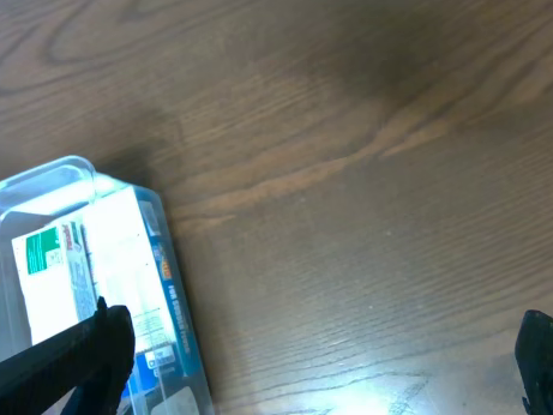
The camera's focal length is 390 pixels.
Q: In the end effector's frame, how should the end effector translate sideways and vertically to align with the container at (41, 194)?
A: Left 0.234 metres and down 0.059 metres.
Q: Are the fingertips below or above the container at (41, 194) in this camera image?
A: Below.
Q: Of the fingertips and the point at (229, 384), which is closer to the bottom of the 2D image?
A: The point at (229, 384).
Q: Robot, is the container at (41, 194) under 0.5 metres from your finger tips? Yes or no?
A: Yes.
